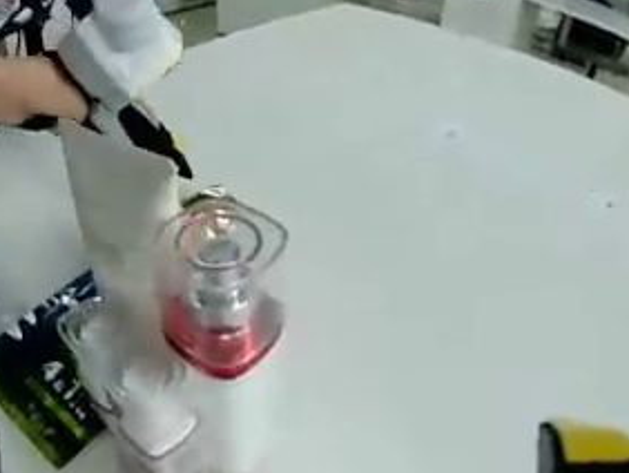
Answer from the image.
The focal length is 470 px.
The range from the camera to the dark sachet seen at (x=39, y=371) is 26.2 cm.
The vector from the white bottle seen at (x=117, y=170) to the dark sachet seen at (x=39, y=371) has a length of 19.8 cm.
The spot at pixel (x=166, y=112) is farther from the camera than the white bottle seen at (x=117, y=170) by 40.6 cm.
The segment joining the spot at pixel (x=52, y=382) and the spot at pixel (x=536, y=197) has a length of 49.0 cm.
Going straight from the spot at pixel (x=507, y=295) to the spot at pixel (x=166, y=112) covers 44.5 cm.
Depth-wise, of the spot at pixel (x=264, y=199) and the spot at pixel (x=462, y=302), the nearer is the spot at pixel (x=462, y=302).
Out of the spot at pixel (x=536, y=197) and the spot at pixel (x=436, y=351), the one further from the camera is the spot at pixel (x=536, y=197).
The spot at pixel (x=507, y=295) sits 36.2 cm from the camera.
